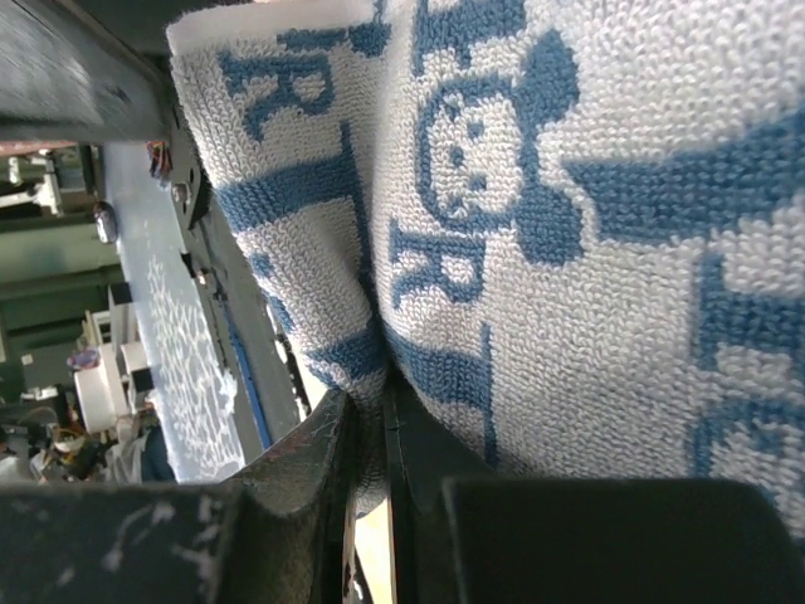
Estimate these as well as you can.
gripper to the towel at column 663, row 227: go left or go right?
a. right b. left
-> a. right
